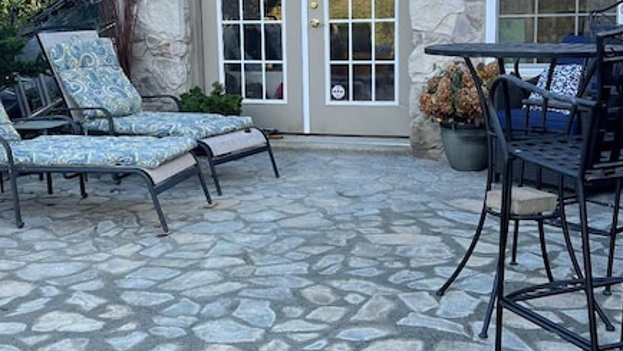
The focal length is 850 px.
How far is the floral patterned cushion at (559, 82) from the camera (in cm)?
495.7
